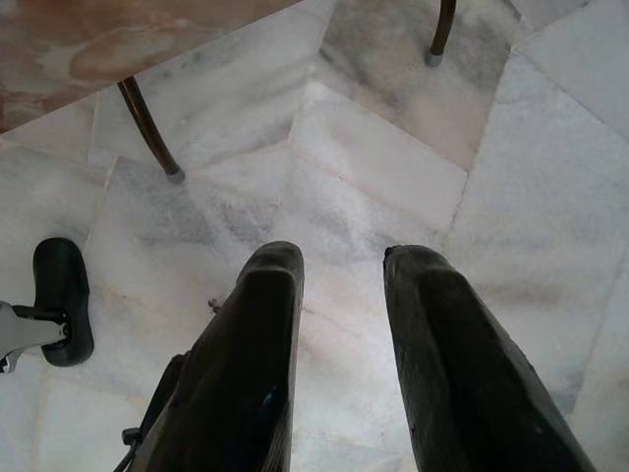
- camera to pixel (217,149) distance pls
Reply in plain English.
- 63.5 centimeters or so.
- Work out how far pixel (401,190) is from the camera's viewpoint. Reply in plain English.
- The depth is 66.4 centimeters.
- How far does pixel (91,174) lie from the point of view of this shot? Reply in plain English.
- Pixel (91,174) sits about 61.8 centimeters away.
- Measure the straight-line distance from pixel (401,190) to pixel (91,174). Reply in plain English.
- It comes to 49.4 centimeters.
